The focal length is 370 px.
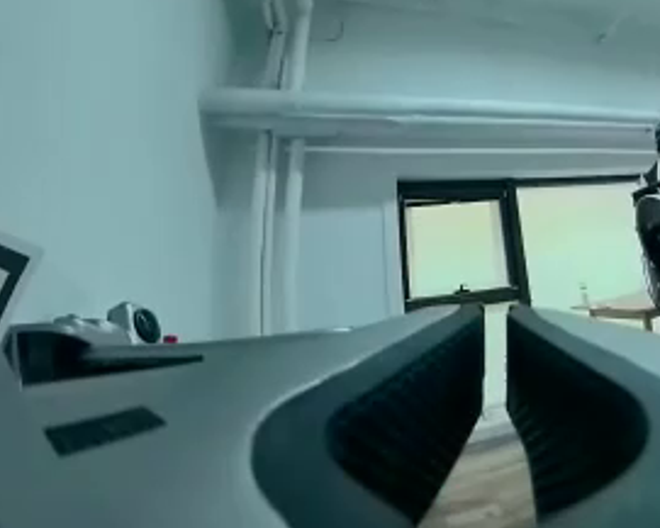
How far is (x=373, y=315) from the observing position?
237.0 centimetres

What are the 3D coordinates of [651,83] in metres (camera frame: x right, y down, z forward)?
(2.765, -1.467, 2.093)

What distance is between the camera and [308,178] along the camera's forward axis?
7.903ft

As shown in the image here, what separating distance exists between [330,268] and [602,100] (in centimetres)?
245.3

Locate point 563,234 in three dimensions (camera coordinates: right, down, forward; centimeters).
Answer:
(177.4, -13.1, 250.9)

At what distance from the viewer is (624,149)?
7.464 feet

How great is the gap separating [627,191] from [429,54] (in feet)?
7.138

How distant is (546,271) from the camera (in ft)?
8.219

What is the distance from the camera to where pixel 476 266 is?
8.546 feet

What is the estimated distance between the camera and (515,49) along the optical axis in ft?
7.263

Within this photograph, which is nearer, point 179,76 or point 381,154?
point 179,76

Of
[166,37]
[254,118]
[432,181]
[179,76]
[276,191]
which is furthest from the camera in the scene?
[432,181]

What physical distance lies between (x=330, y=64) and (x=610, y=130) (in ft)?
6.848

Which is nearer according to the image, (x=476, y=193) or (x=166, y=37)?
(x=166, y=37)

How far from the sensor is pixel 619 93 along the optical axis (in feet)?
6.970

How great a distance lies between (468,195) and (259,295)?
157.6cm

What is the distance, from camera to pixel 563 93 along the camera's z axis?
217.2 centimetres

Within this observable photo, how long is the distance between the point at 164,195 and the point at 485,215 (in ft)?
6.804

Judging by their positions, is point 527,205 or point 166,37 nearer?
point 166,37

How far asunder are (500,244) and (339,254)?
1.196 metres

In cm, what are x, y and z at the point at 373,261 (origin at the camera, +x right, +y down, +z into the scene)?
(26.4, -1.1, 238.3)

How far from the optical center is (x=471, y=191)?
8.493ft

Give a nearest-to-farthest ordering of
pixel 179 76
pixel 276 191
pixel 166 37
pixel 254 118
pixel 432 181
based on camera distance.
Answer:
pixel 166 37, pixel 179 76, pixel 254 118, pixel 276 191, pixel 432 181
